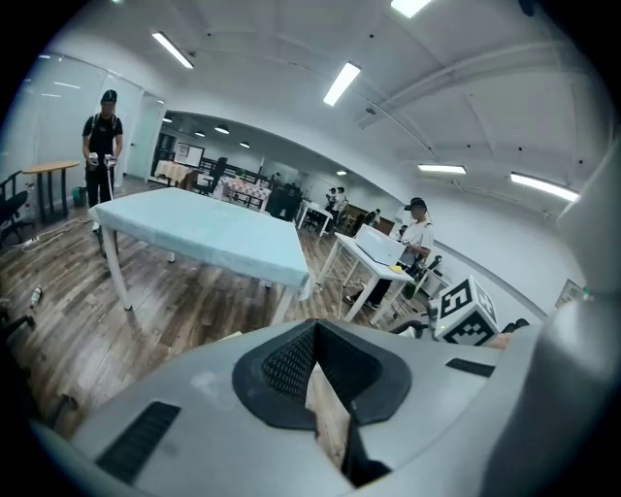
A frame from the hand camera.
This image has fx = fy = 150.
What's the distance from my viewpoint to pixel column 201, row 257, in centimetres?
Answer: 52.5 cm.
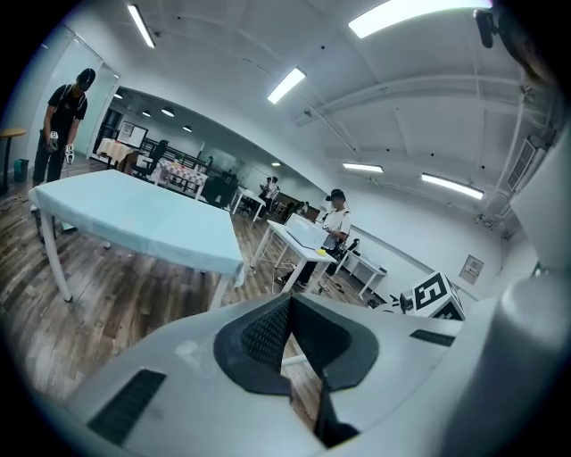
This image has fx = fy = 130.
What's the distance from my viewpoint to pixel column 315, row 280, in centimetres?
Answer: 170.9 cm.
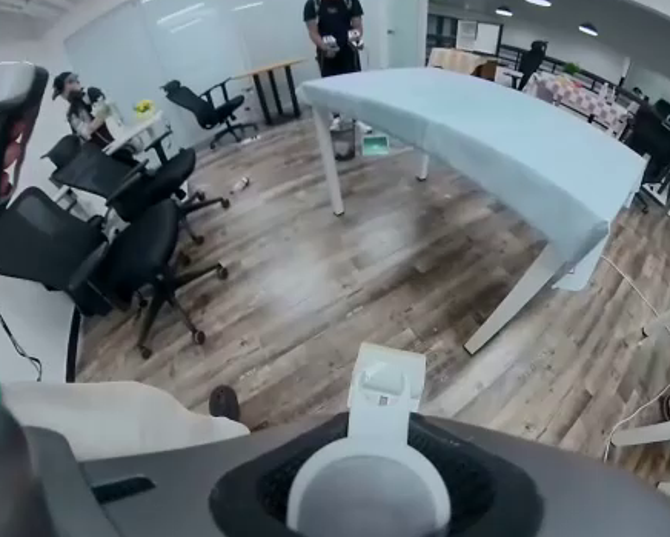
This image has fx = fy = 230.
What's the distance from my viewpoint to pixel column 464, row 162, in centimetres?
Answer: 43.6 cm.
